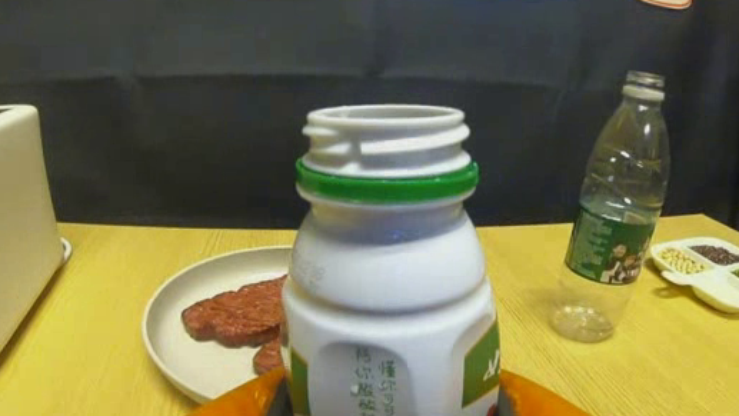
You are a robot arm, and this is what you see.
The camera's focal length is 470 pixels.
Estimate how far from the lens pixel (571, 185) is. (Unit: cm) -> 70.7 centimetres.
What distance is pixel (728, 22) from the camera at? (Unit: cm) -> 67.6 centimetres.
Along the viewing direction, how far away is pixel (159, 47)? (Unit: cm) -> 47.7 centimetres.
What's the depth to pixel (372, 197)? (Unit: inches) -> 3.5 inches.
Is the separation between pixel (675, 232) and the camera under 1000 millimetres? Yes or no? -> Yes.
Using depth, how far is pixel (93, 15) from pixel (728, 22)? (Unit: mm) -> 1100 millimetres.
